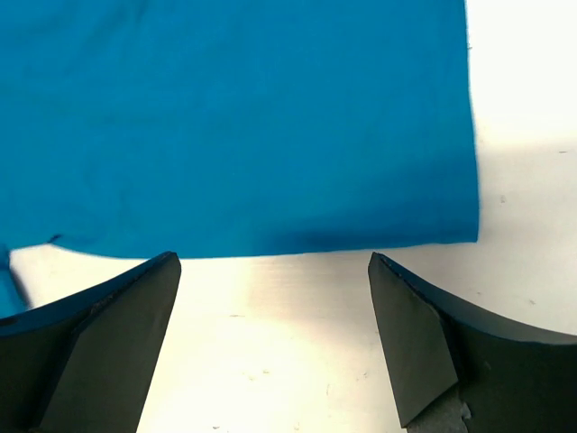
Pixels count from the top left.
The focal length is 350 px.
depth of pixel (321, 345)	25.8 cm
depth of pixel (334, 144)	21.6 cm
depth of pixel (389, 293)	12.2 cm
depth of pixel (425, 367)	9.0 cm
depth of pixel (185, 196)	25.4 cm
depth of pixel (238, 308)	27.0 cm
